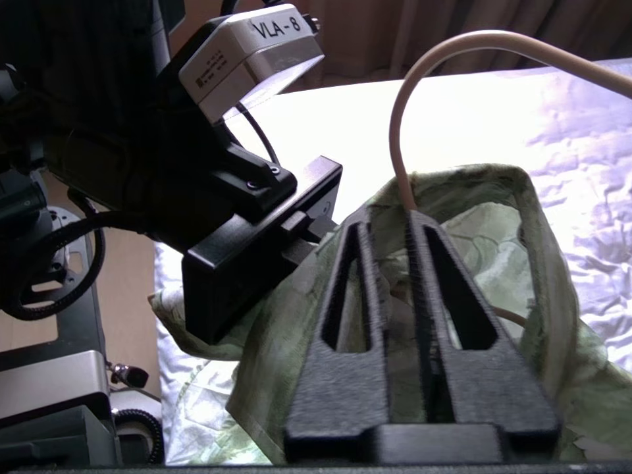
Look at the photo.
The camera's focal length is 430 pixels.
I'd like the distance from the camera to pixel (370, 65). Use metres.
1.535 metres, roughly.
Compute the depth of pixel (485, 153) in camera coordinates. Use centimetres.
Roughly 74.3 centimetres.
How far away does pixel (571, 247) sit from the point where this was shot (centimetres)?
It's about 65.6 centimetres away.
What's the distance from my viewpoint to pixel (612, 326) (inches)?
That's 23.3 inches.
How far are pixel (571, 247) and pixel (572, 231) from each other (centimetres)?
It comes to 3.0 centimetres.
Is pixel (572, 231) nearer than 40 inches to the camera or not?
Yes.
